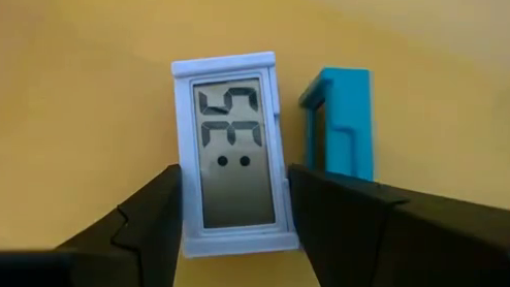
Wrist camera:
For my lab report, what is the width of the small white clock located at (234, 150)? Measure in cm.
3.3 cm or so.
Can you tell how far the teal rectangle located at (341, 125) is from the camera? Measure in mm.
101 mm, roughly.
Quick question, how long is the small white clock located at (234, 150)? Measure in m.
Somewhere around 0.062 m.
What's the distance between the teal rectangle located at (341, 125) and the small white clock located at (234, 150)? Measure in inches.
About 1.3 in, straight-line.
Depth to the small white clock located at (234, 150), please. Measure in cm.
10.8 cm or so.
